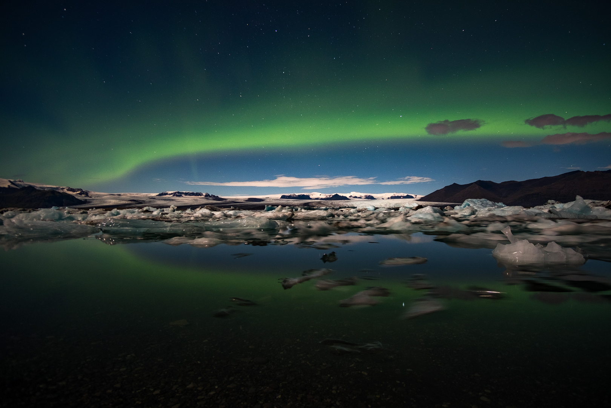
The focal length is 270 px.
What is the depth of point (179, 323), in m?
2.135
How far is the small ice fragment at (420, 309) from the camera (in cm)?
246.7
